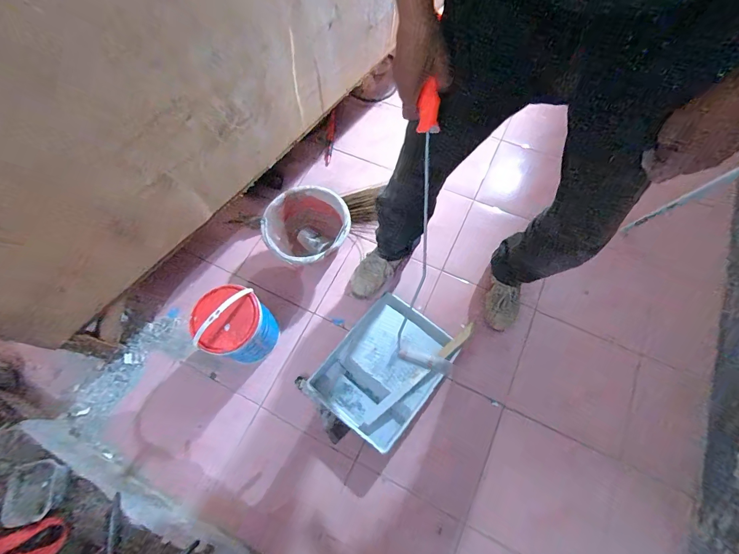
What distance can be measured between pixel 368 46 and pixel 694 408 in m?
1.39

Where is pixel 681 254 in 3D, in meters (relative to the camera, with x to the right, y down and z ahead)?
(0.987, -0.073, 1.073)

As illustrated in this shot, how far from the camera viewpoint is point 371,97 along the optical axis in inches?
54.91

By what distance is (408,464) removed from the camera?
87.8 cm

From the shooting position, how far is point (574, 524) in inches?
33.36

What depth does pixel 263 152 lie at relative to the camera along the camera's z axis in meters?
0.94

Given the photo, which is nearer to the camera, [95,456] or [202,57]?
[202,57]

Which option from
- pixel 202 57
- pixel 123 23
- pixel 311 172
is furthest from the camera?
pixel 311 172

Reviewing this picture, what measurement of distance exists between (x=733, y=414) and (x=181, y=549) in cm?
130.7

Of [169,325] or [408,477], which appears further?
[169,325]

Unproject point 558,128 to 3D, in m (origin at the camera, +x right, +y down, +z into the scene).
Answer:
(0.591, -0.465, 1.061)

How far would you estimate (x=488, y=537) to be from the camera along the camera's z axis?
841 millimetres

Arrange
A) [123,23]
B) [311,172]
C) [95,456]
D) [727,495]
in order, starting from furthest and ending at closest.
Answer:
1. [311,172]
2. [95,456]
3. [727,495]
4. [123,23]

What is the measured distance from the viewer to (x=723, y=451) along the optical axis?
79.6 cm

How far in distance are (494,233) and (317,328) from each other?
65.7 cm

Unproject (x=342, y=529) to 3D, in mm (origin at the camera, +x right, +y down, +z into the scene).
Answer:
(-65, 604, 812)

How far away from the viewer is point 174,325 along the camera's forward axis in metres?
1.02

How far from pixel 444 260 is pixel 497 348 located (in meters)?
0.31

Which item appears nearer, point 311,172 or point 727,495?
point 727,495

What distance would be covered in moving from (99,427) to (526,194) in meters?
1.42

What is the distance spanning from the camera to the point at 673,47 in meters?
0.41

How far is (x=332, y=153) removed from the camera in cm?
128.0

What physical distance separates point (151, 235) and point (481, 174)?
3.357ft
